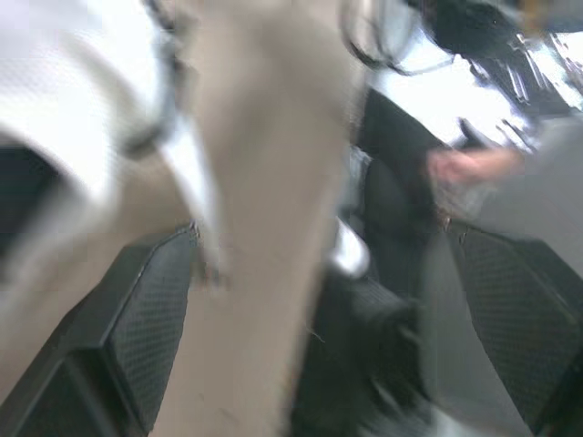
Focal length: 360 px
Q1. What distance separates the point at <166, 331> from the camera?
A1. 3.1 in.

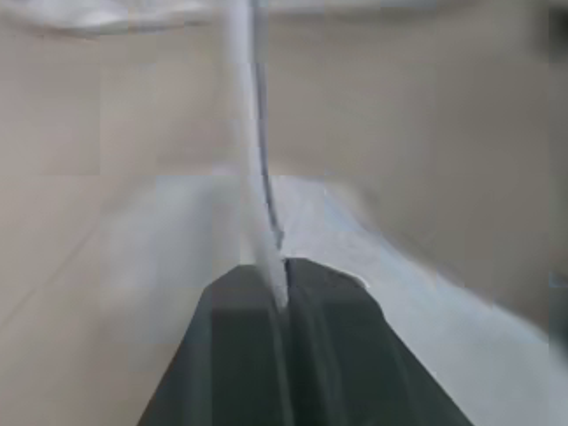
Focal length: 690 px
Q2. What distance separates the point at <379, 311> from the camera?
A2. 3.0 in.

